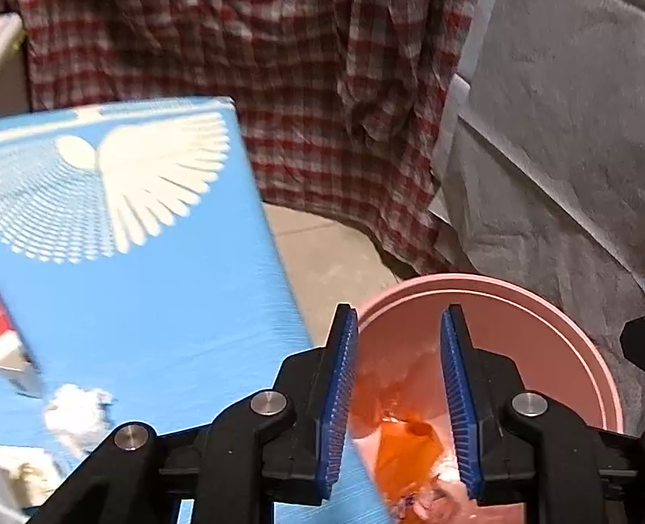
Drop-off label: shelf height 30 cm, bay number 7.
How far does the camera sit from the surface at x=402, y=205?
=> That's 65.5 centimetres.
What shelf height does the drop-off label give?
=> The label gives a shelf height of 30 cm.
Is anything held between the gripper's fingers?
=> No, the fingers are open and nothing is gripped between them.
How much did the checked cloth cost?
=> Can't tell from the photo.
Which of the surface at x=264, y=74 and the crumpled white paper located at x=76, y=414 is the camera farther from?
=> the surface at x=264, y=74
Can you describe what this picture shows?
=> An open black gripper with blue pads is over a pink bin with an orange wrapper inside, next to a blue surface with a white wing-like design, a red checked cloth and a grey sheet.
